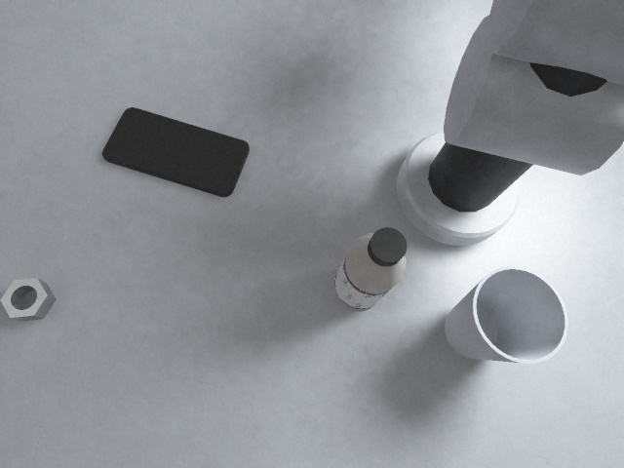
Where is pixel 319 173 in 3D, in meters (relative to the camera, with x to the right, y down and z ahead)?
(0.009, -0.074, 0.549)

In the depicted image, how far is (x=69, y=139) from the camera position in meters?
0.538

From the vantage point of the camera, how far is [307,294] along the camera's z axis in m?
0.496

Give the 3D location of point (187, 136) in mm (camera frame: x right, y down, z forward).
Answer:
(-150, -118, 543)

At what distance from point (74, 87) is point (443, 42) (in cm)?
49.7

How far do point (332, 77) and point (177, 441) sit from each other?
46.9 cm

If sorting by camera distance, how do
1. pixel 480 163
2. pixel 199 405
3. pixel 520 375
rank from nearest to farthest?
pixel 480 163 < pixel 199 405 < pixel 520 375

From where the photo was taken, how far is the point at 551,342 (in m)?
0.402

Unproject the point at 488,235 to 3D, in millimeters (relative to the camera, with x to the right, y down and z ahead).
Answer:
(200, 2, 509)

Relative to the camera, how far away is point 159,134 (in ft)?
1.775

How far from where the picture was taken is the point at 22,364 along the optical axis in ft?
1.470

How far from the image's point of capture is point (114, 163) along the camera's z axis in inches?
20.76

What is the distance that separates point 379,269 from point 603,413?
0.314 meters

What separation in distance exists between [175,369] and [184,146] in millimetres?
255

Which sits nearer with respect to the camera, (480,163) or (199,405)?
(480,163)

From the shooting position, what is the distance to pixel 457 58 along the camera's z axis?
2.065 ft

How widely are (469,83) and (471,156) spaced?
77mm

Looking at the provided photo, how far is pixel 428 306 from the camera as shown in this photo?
1.647 ft

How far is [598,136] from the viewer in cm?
33.9

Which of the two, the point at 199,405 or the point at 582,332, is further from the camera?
the point at 582,332

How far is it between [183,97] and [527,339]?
483 millimetres

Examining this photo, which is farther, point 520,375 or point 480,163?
point 520,375

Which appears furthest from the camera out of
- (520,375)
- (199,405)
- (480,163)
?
(520,375)
